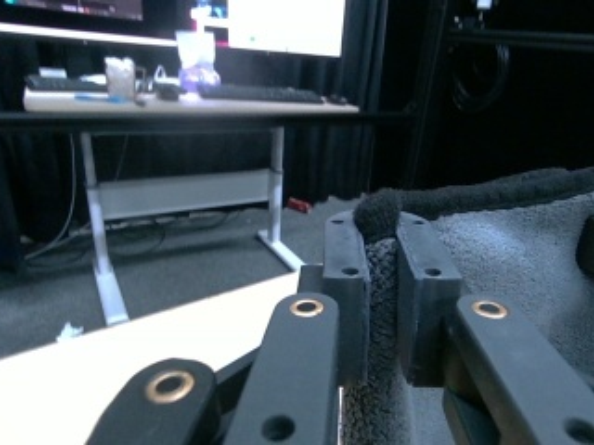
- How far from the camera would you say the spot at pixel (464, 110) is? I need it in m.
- 1.385 metres
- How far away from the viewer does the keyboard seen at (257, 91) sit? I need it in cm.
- 145.3 centimetres
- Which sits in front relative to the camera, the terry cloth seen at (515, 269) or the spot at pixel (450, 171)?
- the terry cloth seen at (515, 269)
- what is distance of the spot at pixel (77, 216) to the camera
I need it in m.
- 1.844 metres
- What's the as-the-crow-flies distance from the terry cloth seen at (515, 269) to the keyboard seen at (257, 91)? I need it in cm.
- 141.7 centimetres
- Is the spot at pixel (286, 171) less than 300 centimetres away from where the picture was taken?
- yes
